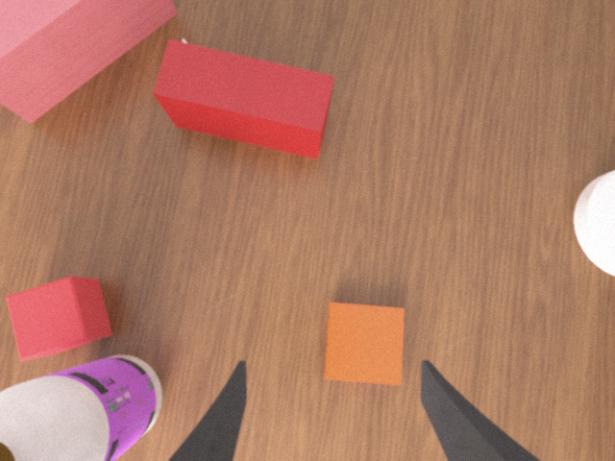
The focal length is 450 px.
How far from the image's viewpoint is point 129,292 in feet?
1.146

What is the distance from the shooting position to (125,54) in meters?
0.380

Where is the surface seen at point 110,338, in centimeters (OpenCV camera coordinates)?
(-15.2, 8.3, 34.4)

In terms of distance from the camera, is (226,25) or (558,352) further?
(226,25)

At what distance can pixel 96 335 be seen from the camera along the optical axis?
316 mm

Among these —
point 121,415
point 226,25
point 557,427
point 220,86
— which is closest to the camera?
point 121,415

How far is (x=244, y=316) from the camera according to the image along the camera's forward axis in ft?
1.144

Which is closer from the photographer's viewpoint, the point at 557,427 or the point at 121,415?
the point at 121,415

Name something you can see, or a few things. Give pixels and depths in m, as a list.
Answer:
- tile (364,344): 0.338 m
- bottle (80,412): 0.226 m
- block (244,98): 0.312 m

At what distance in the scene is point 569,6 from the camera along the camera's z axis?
15.62 inches

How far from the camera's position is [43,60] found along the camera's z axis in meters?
0.328

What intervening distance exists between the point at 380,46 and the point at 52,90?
27.2 centimetres

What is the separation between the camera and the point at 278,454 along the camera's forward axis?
1.094 feet

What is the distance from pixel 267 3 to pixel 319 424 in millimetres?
352

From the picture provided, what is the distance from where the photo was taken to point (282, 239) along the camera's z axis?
35.9 centimetres

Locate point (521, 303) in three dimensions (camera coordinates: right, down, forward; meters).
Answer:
(0.170, 0.058, 0.355)

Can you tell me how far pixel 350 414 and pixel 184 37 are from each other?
0.337 metres

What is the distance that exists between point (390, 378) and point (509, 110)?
0.244 metres
